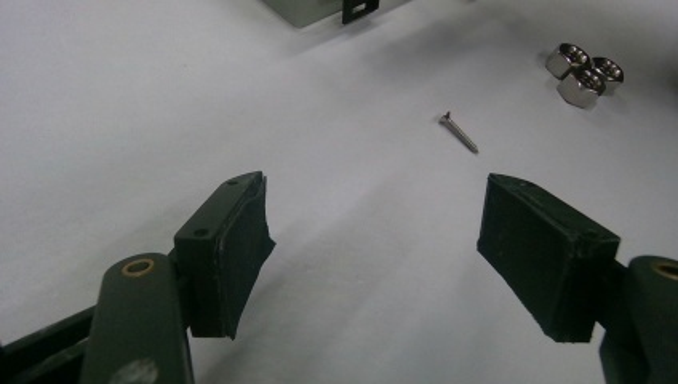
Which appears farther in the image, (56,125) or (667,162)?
(667,162)

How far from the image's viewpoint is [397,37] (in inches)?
7.86

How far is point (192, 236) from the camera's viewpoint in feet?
0.225

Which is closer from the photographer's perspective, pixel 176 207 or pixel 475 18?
pixel 176 207

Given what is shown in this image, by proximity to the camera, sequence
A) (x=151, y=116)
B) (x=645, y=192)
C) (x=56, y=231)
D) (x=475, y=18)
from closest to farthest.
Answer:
(x=56, y=231) → (x=151, y=116) → (x=645, y=192) → (x=475, y=18)

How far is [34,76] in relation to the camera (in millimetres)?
137

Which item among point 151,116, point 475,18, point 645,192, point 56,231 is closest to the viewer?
point 56,231

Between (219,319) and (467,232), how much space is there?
0.107 m

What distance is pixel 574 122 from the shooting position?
0.641ft

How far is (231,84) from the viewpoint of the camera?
157 mm

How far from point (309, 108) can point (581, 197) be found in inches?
5.44

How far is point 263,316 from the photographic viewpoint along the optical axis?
0.112m

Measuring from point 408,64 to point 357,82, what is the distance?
0.036 m

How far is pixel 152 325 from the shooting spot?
0.052 meters

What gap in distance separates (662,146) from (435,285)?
0.180 metres

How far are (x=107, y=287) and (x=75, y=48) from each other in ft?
0.452

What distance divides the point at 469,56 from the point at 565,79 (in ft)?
0.190

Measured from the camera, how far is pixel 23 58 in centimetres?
14.0

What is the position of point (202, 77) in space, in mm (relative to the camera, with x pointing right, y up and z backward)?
(-61, 51, -155)

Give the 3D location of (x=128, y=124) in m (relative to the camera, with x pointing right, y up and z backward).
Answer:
(-0.083, 0.027, -0.136)

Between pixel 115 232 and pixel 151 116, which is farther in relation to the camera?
pixel 151 116

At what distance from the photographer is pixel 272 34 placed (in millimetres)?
179

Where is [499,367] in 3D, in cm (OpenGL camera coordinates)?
(5.6, -6.1, -12.0)
